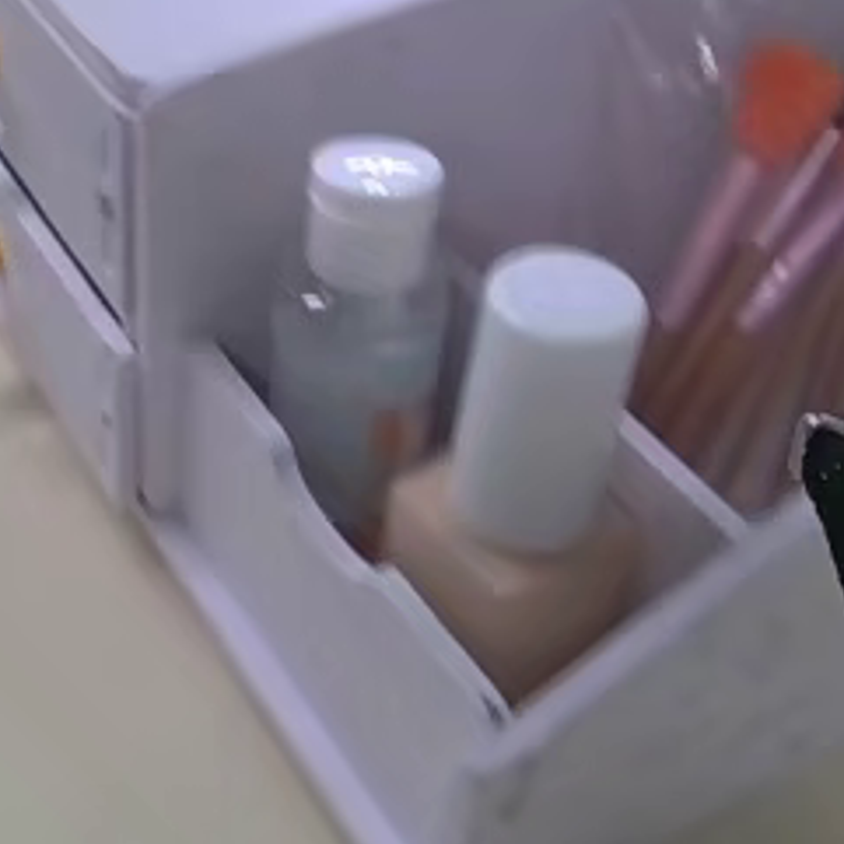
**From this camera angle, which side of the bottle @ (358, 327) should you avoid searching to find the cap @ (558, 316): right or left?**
left

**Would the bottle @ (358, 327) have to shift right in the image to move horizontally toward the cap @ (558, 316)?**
yes

